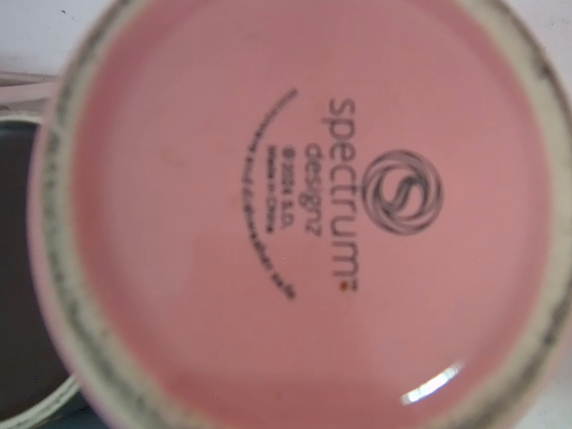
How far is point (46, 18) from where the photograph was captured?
0.934 feet

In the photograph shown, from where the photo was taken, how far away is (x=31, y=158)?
0.119 meters

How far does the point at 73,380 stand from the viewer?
3.94 inches

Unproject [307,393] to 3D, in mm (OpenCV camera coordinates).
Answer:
(3, 22, 42)

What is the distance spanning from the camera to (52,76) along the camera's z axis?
270 mm

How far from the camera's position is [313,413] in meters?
0.041

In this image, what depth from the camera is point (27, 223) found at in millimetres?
115

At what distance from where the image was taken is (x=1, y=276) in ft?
0.370

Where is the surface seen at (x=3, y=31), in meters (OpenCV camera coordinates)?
(-0.230, -0.140, 0.288)

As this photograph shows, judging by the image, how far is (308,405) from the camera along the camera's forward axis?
0.136ft

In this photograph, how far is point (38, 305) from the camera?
0.108 m
